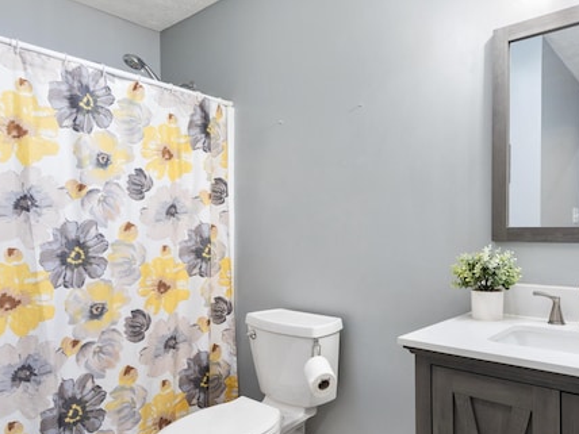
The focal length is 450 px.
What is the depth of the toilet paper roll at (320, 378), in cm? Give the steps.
Edges: (319, 355), (319, 397)
Real size: about 16.1 cm
Apparent size = 397 - 355 = 42 px
Depth = focal length * real size / apparent size = 450 * 16.1 / 42 = 172.5 cm
